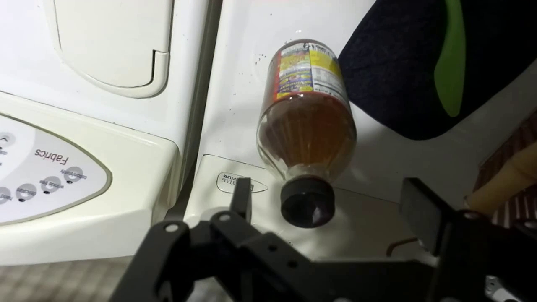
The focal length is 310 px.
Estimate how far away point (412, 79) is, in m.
0.303
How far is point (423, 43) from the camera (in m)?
0.281
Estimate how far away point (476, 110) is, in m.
0.328
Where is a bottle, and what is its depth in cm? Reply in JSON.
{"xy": [306, 129], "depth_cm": 20.3}
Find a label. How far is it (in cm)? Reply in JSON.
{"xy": [308, 71], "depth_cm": 23.6}
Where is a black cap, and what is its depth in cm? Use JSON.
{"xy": [308, 206], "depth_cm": 17.1}
